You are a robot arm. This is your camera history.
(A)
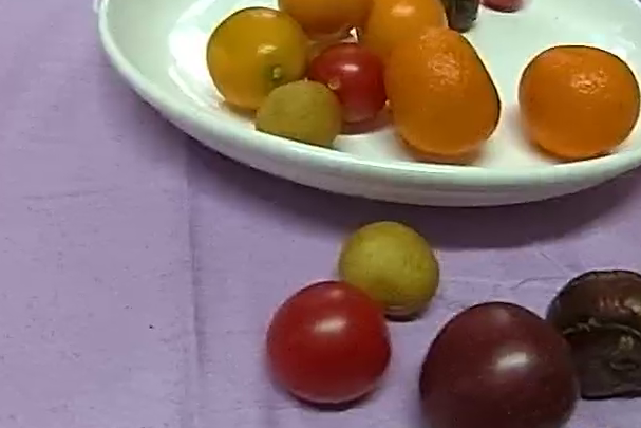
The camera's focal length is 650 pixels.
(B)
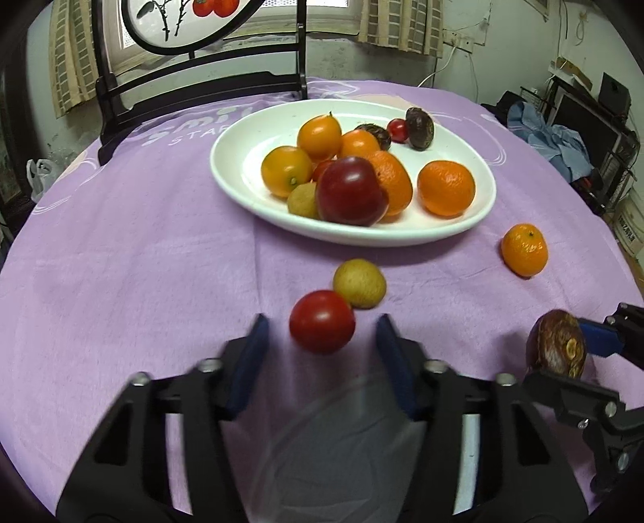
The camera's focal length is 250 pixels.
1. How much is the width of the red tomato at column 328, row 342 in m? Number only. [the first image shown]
0.030
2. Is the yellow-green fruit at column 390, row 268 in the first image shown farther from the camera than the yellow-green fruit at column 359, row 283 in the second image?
yep
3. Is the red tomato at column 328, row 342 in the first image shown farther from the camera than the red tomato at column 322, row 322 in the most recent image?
yep
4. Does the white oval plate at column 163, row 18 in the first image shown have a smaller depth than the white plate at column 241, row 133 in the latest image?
nope
